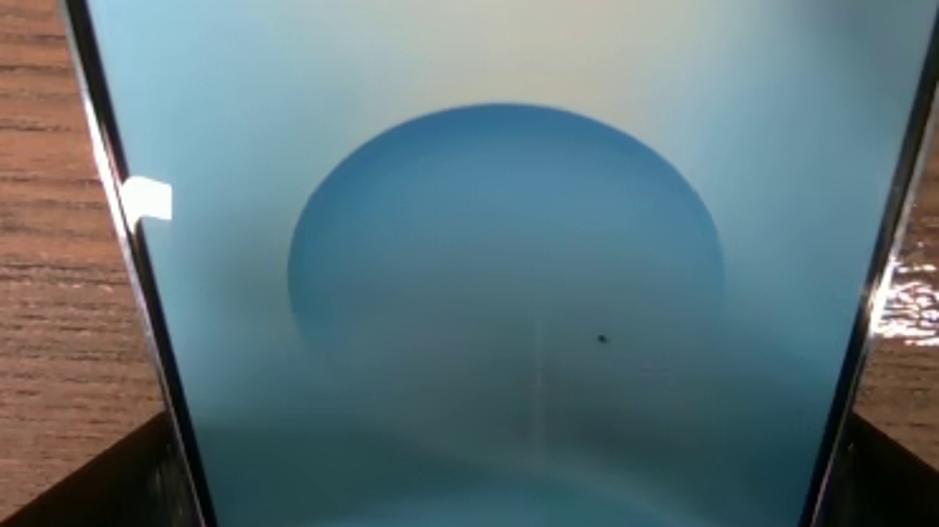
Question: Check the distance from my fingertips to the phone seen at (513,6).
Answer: Roughly 56 mm.

